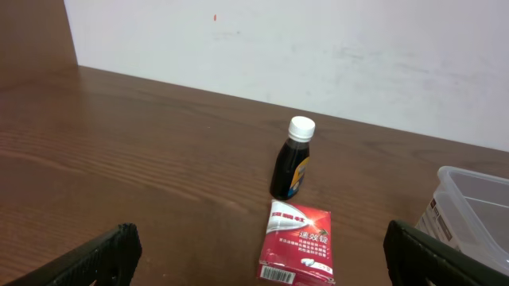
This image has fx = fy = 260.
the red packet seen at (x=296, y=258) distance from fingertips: 6.5 inches
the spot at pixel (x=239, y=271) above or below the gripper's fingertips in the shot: below
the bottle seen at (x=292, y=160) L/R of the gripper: right
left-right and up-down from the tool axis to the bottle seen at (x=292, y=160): right: 1.7 inches / down: 3.4 inches
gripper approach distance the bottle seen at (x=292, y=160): 8.2 inches
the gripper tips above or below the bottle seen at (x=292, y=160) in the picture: below
